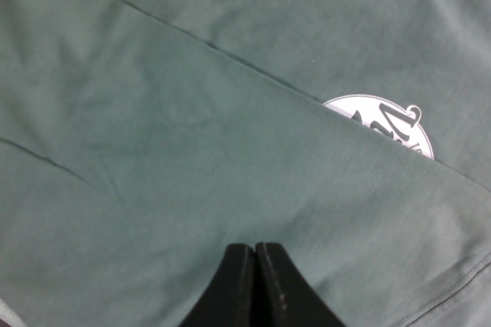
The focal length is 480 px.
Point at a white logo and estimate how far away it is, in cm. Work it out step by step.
Pixel: (383, 123)
Endpoints: (378, 131), (393, 102)
Size in pixels = sqrt((393 - 378)^2 + (131 - 102)^2) = 33 px
True size: about 1.8 cm
Depth = focal length * true size / size in pixels = 480 * 1.8 / 33 = 26.2 cm
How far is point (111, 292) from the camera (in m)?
0.270
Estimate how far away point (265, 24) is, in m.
0.271
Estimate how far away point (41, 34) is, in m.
0.274
